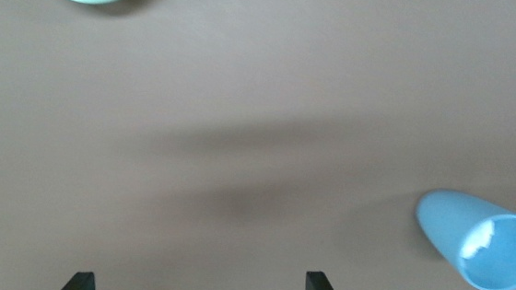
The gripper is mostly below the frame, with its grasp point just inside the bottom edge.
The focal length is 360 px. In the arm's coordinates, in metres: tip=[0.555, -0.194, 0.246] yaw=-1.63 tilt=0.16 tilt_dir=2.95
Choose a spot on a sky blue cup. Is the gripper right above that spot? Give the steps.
Sky blue cup: pixel (472, 230)
Spot straight below the gripper: (219, 144)
Error right in the picture ≈ 0.240 m
Error up in the picture ≈ -0.064 m
Picture right, in the arm's axes = (cos(yaw), sin(yaw)) = (cos(-1.63), sin(-1.63)) = (-0.059, -0.998)
Picture up, in the arm's axes = (-sin(yaw), cos(yaw)) = (0.998, -0.059)
Move = error right · picture right + error up · picture up = 0.240 · (-0.059, -0.998) + (-0.064) · (0.998, -0.059) = (-0.078, -0.236) m
Goal = tip + move = (0.555, -0.194) + (-0.078, -0.236) = (0.477, -0.430) m
Distance to move = √((-0.078)² + (-0.236)²) = 0.249 m
Lined up (within 0.02 m)? 0.249 ≥ 0.02, so no
